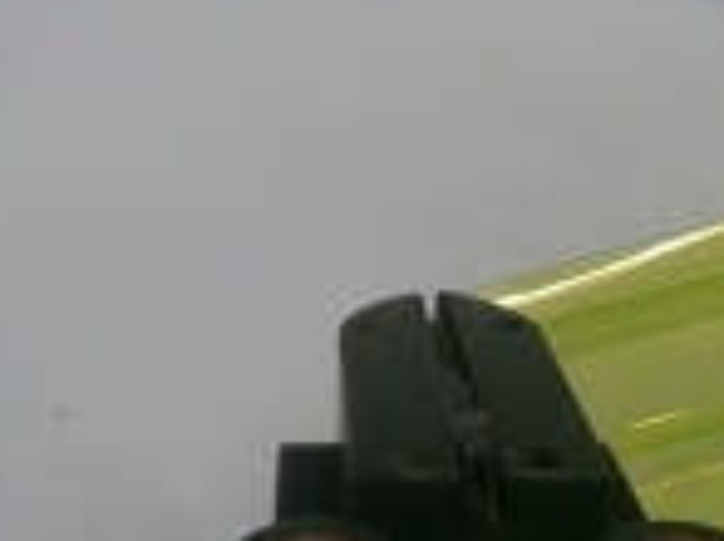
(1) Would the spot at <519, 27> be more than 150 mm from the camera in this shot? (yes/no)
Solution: yes
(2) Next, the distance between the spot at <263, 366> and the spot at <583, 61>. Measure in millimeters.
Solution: 92 mm
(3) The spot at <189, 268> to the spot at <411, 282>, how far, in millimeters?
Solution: 43 mm
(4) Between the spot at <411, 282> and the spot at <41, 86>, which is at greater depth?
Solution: the spot at <41, 86>
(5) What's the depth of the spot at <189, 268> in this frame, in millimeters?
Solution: 206 mm
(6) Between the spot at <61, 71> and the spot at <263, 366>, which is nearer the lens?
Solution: the spot at <263, 366>
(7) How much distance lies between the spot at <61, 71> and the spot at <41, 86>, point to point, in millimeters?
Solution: 6 mm
